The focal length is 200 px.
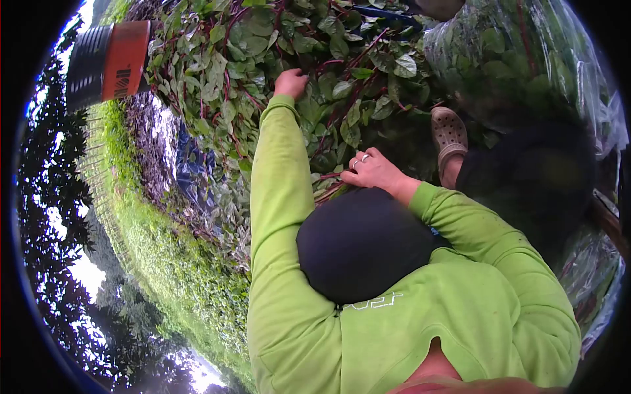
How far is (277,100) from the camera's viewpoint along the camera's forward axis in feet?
1.179

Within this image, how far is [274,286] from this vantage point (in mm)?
205

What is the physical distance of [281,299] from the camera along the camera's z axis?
19.6 cm

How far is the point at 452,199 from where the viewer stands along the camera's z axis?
0.297m

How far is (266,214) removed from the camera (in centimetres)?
26.9

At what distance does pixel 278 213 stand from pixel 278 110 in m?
0.195

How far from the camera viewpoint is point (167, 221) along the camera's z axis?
2903 mm

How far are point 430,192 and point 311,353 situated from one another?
31.1 cm

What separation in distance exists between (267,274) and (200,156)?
1100 millimetres

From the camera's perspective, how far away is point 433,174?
55.5 centimetres

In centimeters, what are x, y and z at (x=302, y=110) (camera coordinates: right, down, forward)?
(-6.2, -21.3, 47.7)

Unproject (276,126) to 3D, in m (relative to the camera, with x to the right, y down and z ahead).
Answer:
(-0.087, -0.118, 0.329)

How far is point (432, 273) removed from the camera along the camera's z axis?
0.693ft

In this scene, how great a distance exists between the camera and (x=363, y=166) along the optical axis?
415 millimetres

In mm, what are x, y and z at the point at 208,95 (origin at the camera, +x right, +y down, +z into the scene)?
(-312, -260, 418)

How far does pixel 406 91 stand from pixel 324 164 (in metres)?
0.321

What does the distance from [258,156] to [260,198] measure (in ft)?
0.250

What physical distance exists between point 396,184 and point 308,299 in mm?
270
